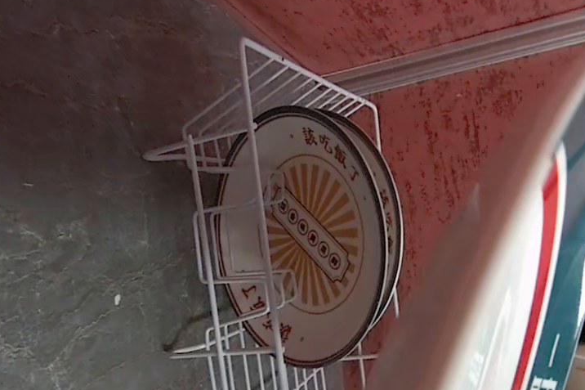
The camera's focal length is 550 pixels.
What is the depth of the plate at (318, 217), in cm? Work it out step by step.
Actual size ≈ 19.7 cm
Opposite edges: (300, 107), (300, 366)
Size in the image = 366 - 107 = 259 px
Distance = focal length * actual size / size in the image = 550 * 19.7 / 259 = 41.8 cm
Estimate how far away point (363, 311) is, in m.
0.406
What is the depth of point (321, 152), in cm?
43.2
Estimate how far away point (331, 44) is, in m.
0.770
